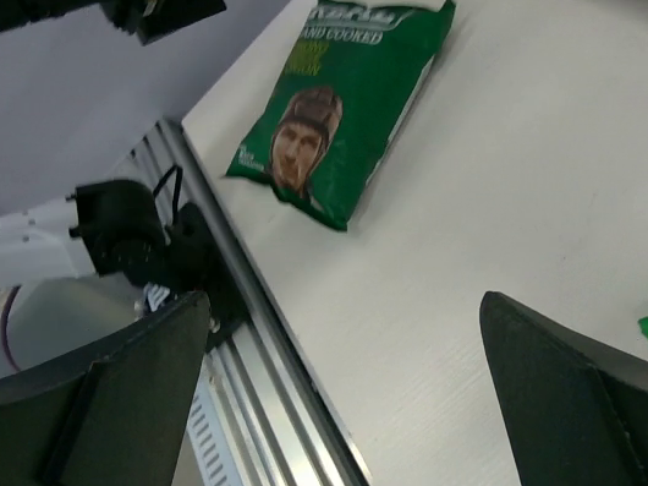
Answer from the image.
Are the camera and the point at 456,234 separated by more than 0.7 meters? Nope
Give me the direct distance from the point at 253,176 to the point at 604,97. 0.331 meters
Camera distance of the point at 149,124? 0.747 meters
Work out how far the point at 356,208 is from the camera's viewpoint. 0.463 meters
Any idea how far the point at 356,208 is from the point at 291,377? 0.168 meters
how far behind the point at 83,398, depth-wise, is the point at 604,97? 0.279 meters
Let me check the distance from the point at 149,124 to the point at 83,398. 0.733 meters
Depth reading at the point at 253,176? 0.506 meters
